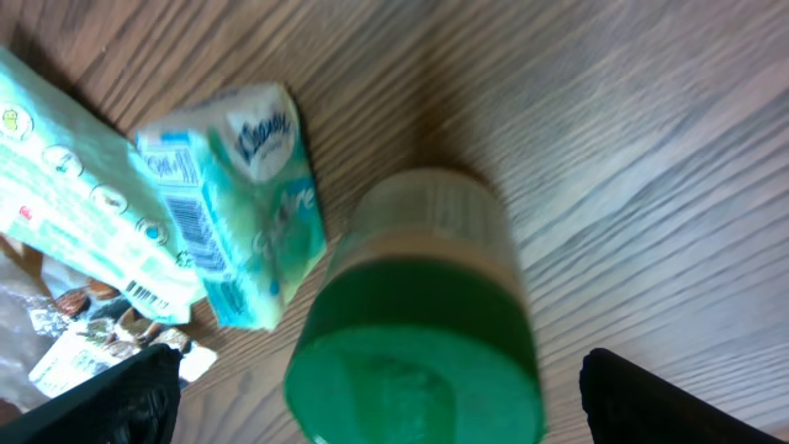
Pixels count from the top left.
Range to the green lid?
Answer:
8.6 centimetres.
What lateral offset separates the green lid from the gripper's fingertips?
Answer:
I'd say 0.5 centimetres to the right.
